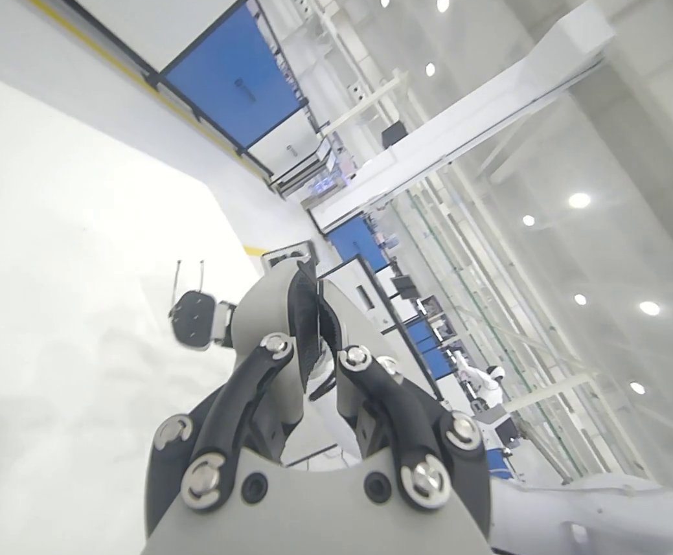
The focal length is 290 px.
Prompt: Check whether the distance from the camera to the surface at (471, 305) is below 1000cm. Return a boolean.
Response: true

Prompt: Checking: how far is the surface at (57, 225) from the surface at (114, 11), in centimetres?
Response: 166.8

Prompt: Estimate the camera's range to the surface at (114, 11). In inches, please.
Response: 47.9

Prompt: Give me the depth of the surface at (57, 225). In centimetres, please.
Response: 29.9

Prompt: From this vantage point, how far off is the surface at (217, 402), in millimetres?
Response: 73

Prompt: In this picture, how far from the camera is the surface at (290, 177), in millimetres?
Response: 2946

